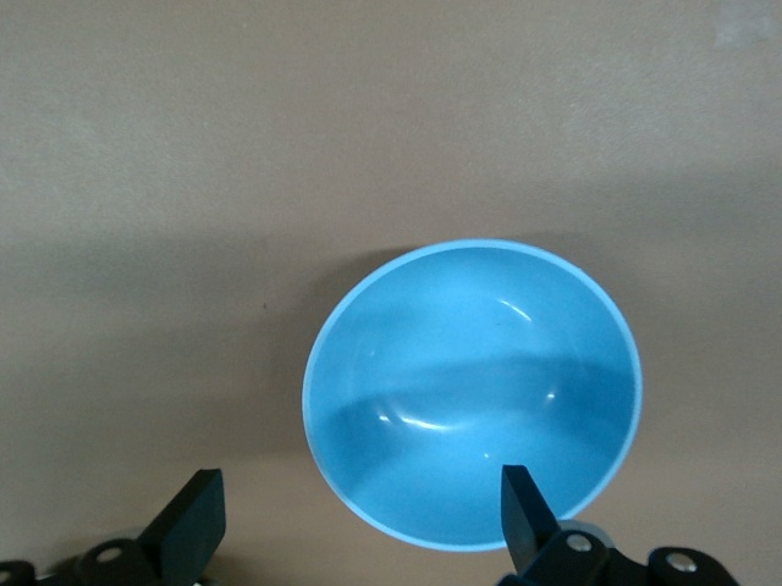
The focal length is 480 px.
Please check if the fingers are aligned to the blue bowl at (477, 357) within 2.8 centimeters.
no

What is the projected distance from the fingertips to the blue bowl along the approach direction?
6.9 centimeters

